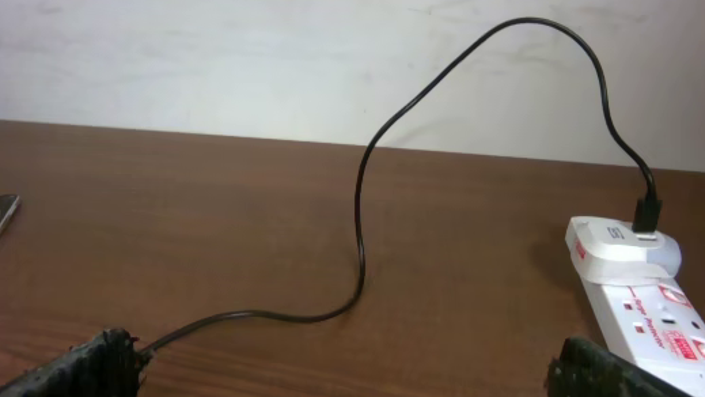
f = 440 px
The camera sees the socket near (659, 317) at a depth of 0.309 m.
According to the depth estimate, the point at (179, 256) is 0.405 m from the camera.
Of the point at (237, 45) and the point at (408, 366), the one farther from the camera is the point at (237, 45).
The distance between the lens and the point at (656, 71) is 0.534 m.
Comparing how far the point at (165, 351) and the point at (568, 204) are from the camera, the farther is the point at (568, 204).
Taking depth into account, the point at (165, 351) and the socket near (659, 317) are 0.349 m apart.
